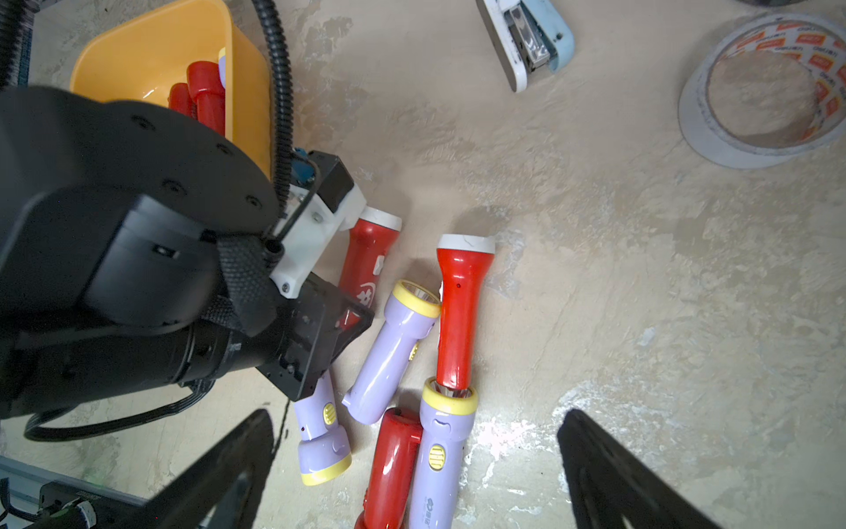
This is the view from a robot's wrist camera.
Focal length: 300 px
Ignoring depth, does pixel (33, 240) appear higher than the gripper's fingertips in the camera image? Yes.
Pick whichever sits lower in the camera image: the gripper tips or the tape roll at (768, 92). In the camera image, the gripper tips appear lower than the tape roll at (768, 92).
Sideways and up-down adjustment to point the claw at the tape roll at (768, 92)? The offset is 25.7 centimetres to the right and 9.5 centimetres up.
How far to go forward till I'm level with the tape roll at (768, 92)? Approximately 18.8 centimetres.
